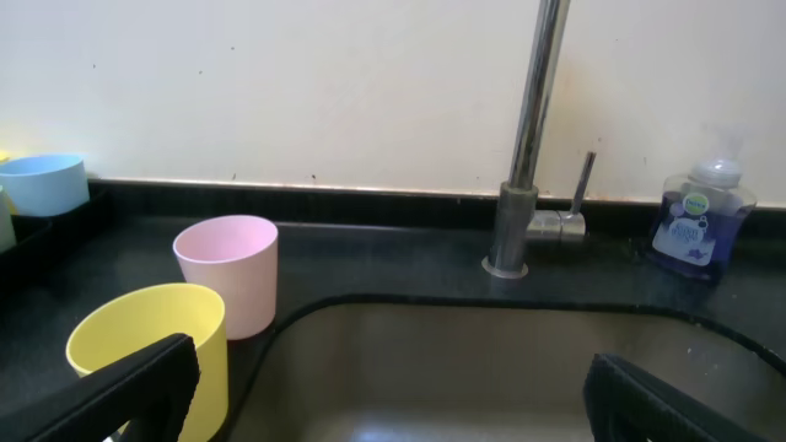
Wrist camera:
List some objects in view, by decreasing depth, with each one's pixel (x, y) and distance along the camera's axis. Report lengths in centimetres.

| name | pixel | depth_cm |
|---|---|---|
| light blue cup | [46, 184] | 42.2 |
| purple soap bottle | [701, 214] | 41.0 |
| metal sink | [340, 372] | 41.0 |
| black tray | [42, 242] | 39.7 |
| metal faucet | [517, 221] | 39.1 |
| pink cup | [235, 255] | 34.1 |
| yellow cup | [134, 321] | 24.4 |

